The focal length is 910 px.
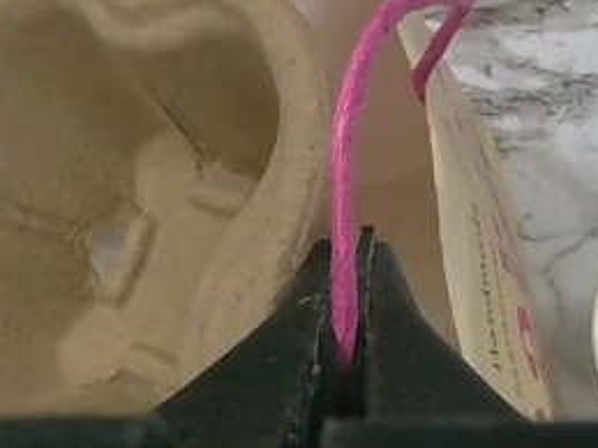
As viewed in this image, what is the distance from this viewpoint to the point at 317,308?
0.377 ft

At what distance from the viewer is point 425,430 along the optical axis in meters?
0.04

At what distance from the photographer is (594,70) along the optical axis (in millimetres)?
449

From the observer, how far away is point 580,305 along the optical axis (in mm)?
429

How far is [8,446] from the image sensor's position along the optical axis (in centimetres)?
3.6

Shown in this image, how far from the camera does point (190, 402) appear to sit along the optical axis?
8.8 cm

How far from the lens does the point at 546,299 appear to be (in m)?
0.43

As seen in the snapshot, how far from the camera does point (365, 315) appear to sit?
11.2 centimetres

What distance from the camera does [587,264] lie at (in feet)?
1.42
